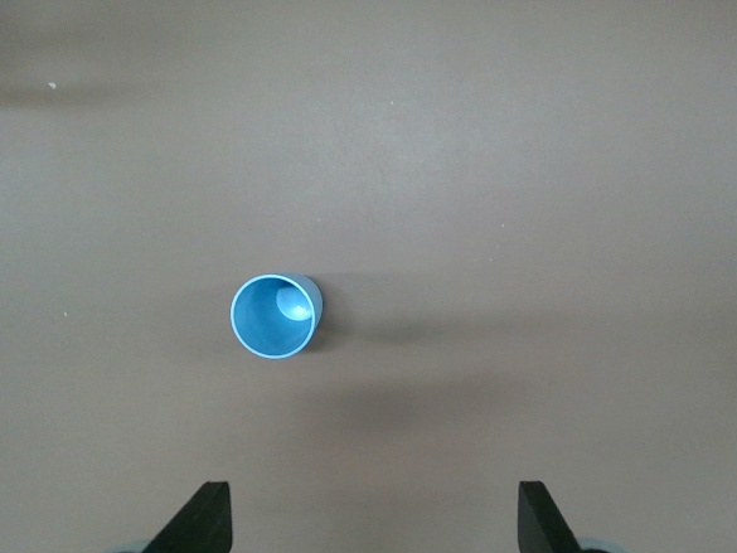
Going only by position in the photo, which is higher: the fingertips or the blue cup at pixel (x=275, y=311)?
The blue cup at pixel (x=275, y=311).

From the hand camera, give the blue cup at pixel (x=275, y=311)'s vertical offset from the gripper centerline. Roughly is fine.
24 mm up.

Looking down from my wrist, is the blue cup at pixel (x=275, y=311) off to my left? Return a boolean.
True

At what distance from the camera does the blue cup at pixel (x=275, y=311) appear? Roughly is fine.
About 544 mm.

